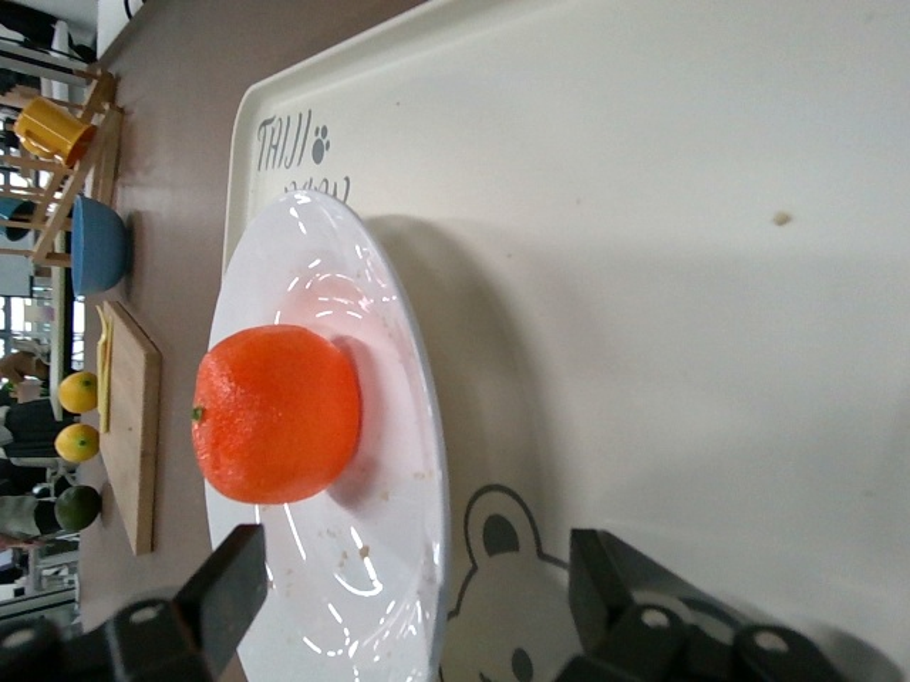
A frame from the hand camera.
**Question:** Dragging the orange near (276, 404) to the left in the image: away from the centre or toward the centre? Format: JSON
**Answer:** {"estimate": "away from the centre"}

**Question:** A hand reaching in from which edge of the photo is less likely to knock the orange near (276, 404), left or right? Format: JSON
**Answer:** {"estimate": "right"}

